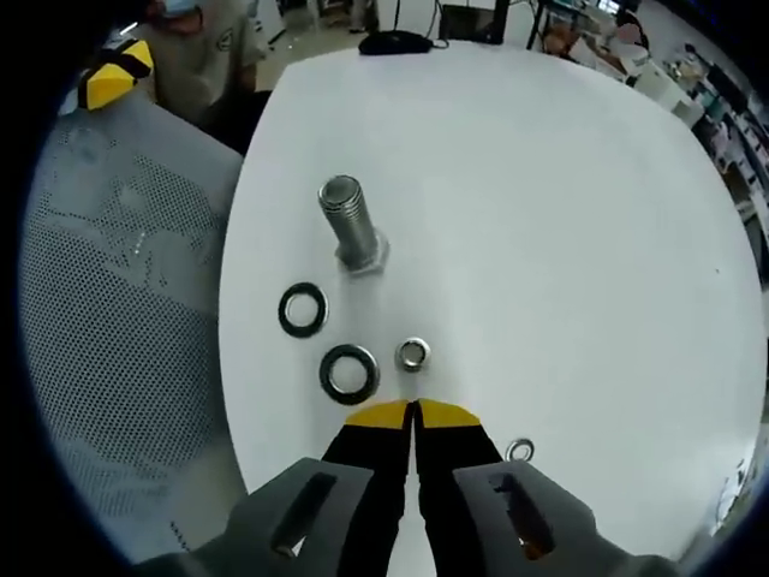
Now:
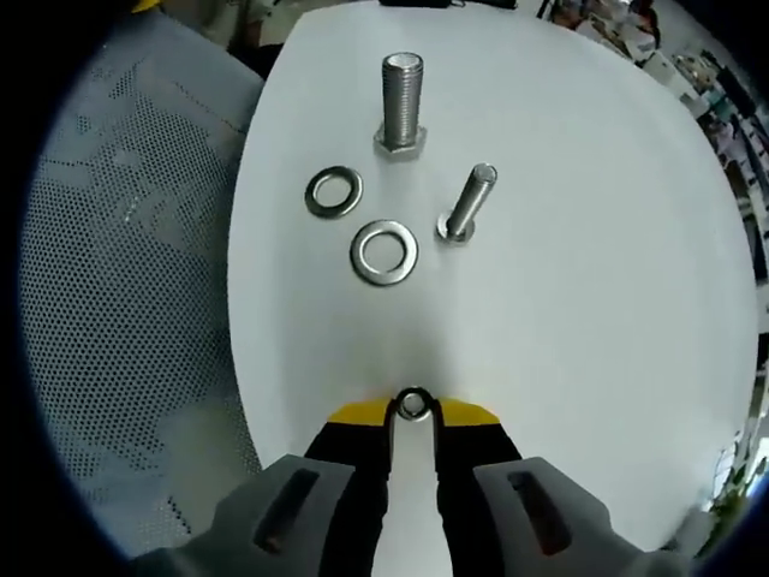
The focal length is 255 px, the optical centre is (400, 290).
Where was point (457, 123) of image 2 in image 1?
[426, 219]
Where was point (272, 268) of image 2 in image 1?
[255, 380]
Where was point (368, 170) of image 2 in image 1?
[333, 288]
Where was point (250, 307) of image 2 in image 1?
[241, 409]
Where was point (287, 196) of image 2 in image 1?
[263, 311]
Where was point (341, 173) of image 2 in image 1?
[310, 292]
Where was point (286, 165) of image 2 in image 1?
[260, 275]
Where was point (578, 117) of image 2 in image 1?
[566, 179]
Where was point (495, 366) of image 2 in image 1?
hidden
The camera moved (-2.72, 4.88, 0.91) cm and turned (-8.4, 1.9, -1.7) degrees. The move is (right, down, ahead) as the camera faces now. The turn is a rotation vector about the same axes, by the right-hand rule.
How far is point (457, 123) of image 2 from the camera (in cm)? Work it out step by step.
Same point in image 1: (426, 219)
Lens distortion: too large to triangulate
Estimated depth ≈ 15.4 cm
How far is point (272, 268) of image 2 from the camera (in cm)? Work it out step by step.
Same point in image 1: (255, 380)
Lens distortion: too large to triangulate
Estimated depth ≈ 13.8 cm
